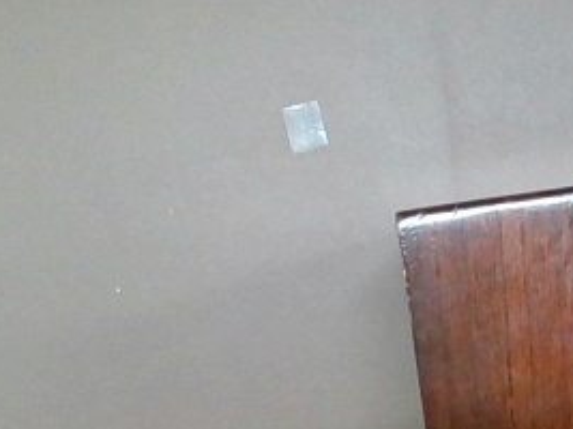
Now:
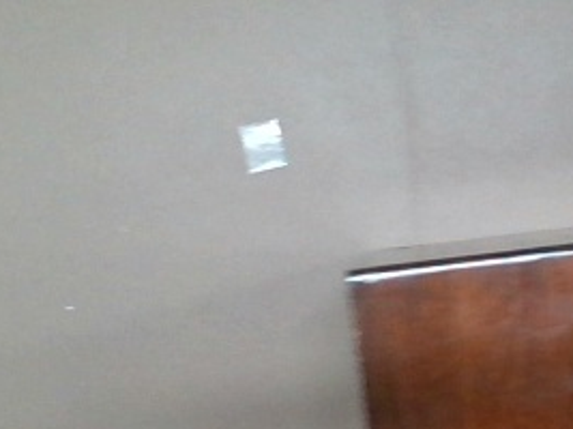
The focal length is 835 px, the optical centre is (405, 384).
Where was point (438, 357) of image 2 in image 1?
[487, 295]
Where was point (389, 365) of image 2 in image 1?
[439, 305]
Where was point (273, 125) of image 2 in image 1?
[315, 106]
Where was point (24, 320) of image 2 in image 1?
[76, 303]
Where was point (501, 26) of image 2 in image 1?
[537, 4]
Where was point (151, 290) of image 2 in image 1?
[199, 271]
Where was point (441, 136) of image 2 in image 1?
[480, 112]
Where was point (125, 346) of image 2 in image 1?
[174, 326]
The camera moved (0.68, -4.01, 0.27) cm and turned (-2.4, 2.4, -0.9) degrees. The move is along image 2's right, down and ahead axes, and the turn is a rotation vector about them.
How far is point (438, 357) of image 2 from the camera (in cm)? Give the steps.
Match in image 1: (487, 295)
Lens distortion: small
With the camera's turn undone = (487, 295) rotated by (2.4, -2.4, 0.9) degrees = (454, 261)
Parallax in y = 261 - 357 = -96 px
Pixels from centre = 261 - 384 = -123 px
Depth = (focal length * move down - pixels from centre * move ahead) / parallax = (835 * (-4.01) - (-123) * 0.27) / (-96) = (-3348.35 - (-33.21)) / (-96) = -3315.14 / (-96) = 34.5 cm
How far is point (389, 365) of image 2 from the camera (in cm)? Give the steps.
Match in image 1: (439, 305)
Lens distortion: small
With the camera's turn undone = (439, 305) rotated by (2.4, -2.4, 0.9) degrees = (406, 270)
Parallax in y = 270 - 365 = -95 px
Pixels from centre = 270 - 384 = -114 px
Depth = (focal length * move down - pixels from centre * move ahead) / parallax = (835 * (-4.01) - (-114) * 0.27) / (-95) = (-3348.35 - (-30.78)) / (-95) = -3317.57 / (-95) = 34.9 cm
